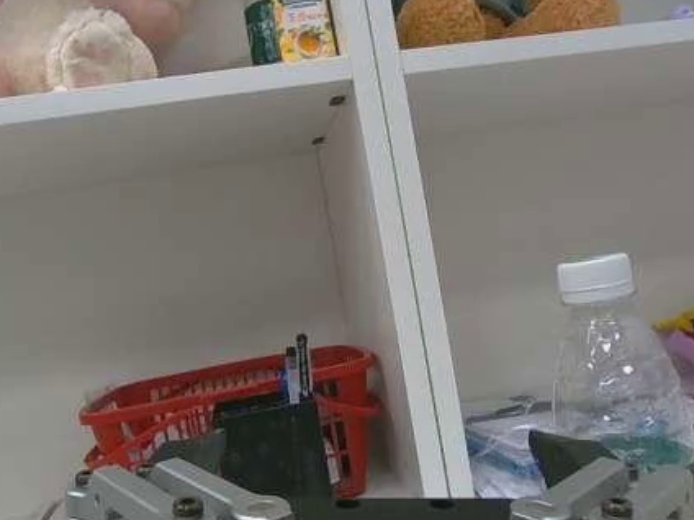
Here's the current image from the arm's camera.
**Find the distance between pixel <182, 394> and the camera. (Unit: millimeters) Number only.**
658

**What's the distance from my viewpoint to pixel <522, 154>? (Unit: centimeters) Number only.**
74.5

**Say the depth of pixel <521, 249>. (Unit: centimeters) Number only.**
74.2

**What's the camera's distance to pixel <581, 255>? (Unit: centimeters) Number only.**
75.4

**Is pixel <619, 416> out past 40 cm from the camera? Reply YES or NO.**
NO

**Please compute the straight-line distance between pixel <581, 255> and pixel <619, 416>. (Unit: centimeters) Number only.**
50.4

